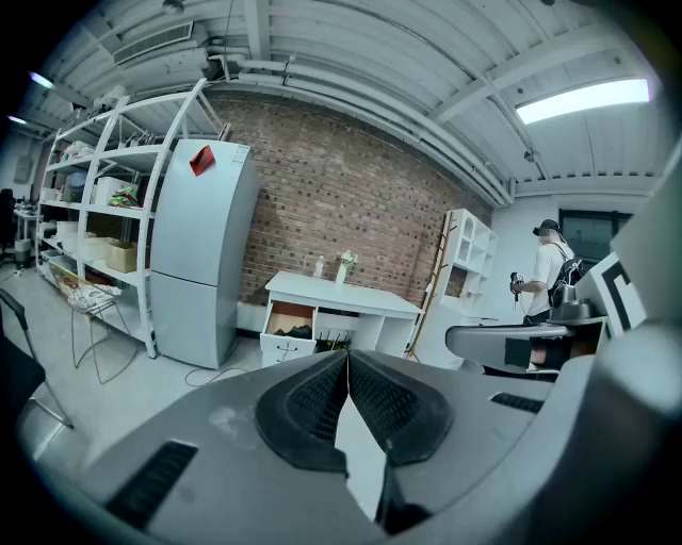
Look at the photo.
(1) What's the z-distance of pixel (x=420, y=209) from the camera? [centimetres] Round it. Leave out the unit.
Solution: 175
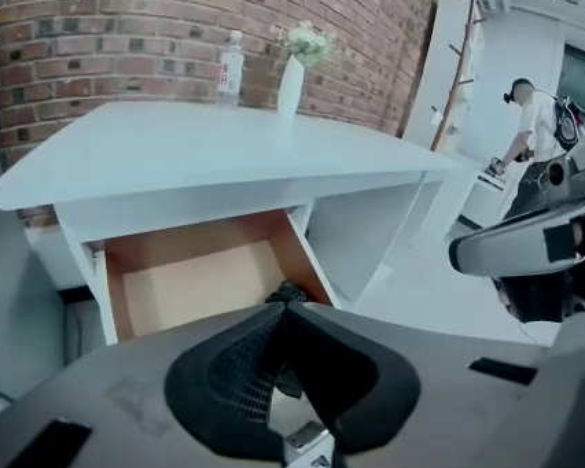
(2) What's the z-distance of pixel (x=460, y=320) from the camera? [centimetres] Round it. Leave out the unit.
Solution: 112
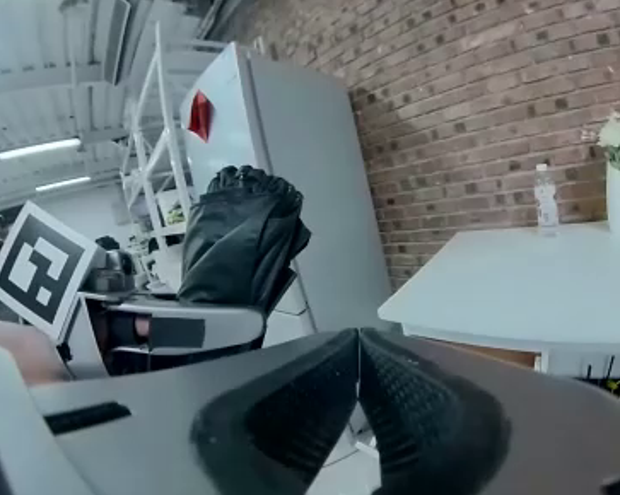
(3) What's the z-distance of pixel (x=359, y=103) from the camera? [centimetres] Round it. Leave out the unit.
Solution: 102
